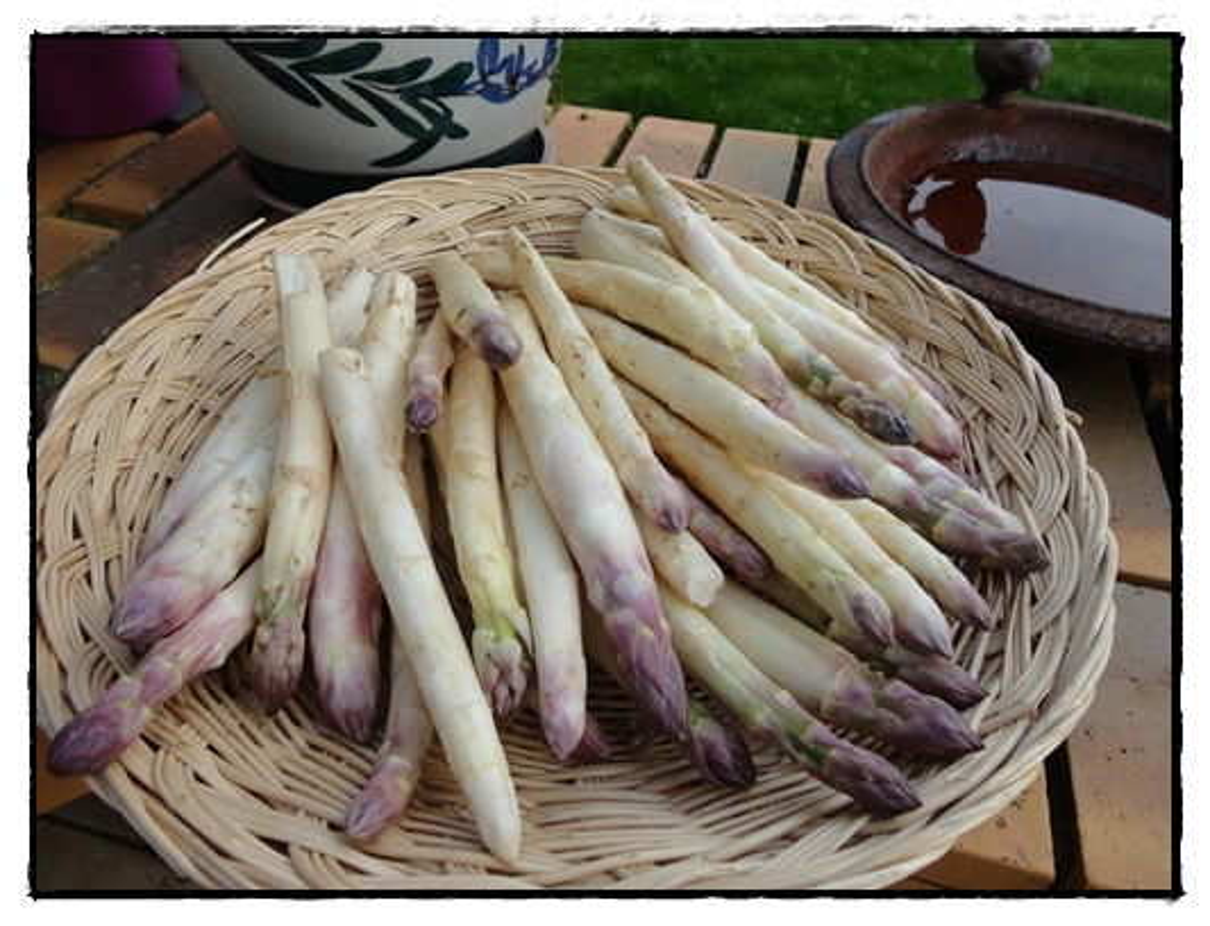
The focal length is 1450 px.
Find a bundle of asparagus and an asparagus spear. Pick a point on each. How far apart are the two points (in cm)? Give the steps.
Bundle of asparagus: at (575, 520), depth ~ 52.1 cm
Asparagus spear: at (421, 602), depth ~ 50.6 cm
Difference across the image ~ 6.1 cm
Depth difference = 52.1 - 50.6 = 1.5 cm
Distance = sqrt(difference across the image**2 + depth difference**2) = sqrt(6.1**2 + 1.5**2) = 6.3 cm
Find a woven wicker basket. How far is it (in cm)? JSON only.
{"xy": [570, 811], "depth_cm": 50.9}
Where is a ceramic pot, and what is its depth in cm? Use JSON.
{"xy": [373, 103], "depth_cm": 75.9}
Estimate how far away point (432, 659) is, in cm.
49.4
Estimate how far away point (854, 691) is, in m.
0.516
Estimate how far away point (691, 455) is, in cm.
56.6
